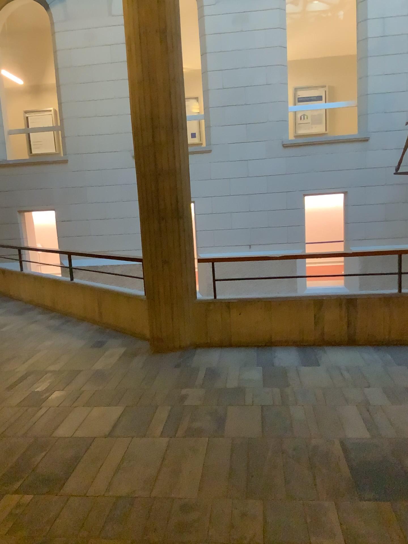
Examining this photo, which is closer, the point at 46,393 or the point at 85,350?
the point at 46,393

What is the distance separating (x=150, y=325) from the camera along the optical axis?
473 cm

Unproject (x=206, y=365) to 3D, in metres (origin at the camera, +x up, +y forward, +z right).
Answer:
(-0.93, 4.20, 0.03)

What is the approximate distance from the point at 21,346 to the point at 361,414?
3.59m

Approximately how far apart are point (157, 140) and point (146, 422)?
8.54 ft

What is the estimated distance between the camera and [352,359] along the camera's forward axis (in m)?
4.12

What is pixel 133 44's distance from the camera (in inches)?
166

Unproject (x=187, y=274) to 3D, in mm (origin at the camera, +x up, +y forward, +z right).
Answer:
(-83, 4598, -164)

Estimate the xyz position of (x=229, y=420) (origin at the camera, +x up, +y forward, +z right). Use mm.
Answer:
(-1062, 3098, 181)

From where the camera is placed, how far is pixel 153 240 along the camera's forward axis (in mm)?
4508

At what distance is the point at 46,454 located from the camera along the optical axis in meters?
2.81

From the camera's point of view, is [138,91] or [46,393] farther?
[138,91]

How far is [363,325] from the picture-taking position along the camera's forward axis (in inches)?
178

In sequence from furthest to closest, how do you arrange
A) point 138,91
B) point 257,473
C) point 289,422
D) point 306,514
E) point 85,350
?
point 85,350 > point 138,91 > point 289,422 > point 257,473 > point 306,514

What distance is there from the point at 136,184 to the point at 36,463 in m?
2.65

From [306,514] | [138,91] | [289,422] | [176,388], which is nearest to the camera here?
[306,514]

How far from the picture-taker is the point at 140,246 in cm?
457

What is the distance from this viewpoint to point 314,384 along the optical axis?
11.9 ft

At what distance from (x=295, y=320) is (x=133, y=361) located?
1672 mm

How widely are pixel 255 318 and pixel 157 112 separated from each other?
2.26 metres

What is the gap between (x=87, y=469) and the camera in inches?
103

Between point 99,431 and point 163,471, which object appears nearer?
point 163,471

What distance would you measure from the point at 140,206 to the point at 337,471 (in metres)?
2.93
